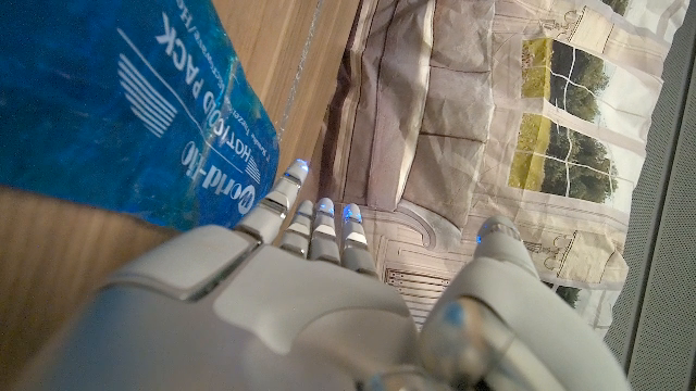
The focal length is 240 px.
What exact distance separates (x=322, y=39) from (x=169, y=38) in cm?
31.8

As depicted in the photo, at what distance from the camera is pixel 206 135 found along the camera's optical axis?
15.7 cm

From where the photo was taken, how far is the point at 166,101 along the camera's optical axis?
0.113 meters

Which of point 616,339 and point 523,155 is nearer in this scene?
point 523,155

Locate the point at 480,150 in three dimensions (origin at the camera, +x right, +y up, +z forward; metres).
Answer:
(0.288, 0.112, 0.548)

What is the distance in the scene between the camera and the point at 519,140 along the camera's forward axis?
53.2cm

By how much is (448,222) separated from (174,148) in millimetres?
561

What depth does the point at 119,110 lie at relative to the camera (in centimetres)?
9.5

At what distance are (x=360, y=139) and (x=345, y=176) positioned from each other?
85 mm

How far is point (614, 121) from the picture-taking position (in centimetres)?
61.9

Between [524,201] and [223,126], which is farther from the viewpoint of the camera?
[524,201]

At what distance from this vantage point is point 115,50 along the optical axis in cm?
8.6

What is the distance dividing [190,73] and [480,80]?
64.4 cm

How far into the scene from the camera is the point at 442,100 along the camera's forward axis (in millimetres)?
555

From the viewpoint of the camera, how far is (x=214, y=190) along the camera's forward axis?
0.186 meters

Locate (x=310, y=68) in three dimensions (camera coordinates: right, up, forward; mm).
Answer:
(-60, 182, 354)

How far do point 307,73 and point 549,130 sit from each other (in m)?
0.531

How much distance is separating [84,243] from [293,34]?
24.6 cm

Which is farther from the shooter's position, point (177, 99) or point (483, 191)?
point (483, 191)

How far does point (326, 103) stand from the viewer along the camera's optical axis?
549mm

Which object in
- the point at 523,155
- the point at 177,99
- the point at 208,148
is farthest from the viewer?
the point at 523,155

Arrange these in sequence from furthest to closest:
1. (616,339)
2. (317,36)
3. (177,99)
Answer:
(616,339) → (317,36) → (177,99)

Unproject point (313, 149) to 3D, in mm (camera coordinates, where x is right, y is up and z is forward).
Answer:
(-86, 114, 547)
